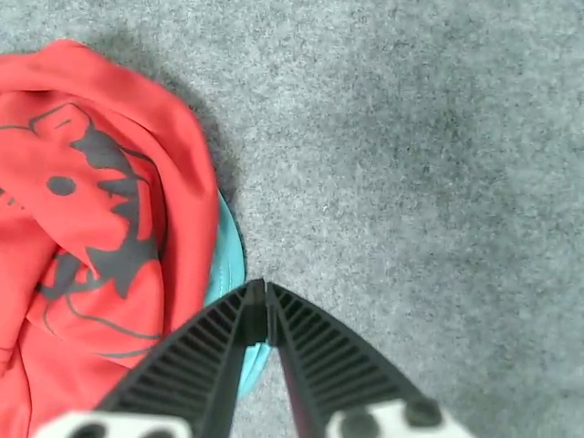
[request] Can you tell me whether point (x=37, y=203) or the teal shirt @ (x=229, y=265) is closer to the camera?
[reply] Point (x=37, y=203).
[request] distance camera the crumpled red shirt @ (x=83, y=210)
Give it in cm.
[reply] ~17.9 cm.
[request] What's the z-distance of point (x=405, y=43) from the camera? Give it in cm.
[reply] ~23.5 cm.
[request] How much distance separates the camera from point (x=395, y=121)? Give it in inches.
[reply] ~9.4 in.
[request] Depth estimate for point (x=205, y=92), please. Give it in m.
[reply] ~0.241 m.
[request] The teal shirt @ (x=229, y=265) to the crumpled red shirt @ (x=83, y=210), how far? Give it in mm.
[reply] ~85 mm.
